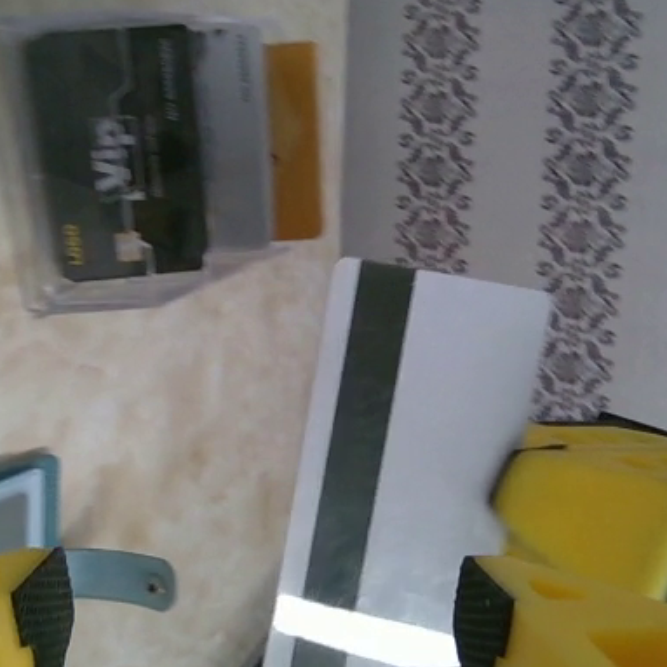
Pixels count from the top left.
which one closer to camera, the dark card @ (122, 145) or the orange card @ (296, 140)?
The closer one is the dark card.
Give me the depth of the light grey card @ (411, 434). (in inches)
Approximately 5.5 inches.
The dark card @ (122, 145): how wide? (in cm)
About 5.9 centimeters across.
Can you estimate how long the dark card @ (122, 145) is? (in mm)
88 millimeters end to end.
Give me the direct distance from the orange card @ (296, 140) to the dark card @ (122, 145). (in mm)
About 86 millimeters.
